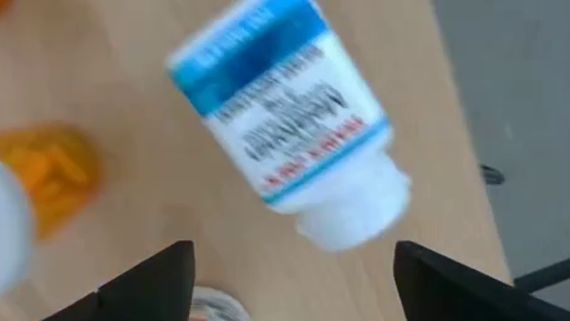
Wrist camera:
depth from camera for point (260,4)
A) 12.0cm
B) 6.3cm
A)
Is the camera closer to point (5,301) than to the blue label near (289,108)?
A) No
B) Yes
A)
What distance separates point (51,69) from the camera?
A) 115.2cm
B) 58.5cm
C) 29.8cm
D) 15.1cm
D)
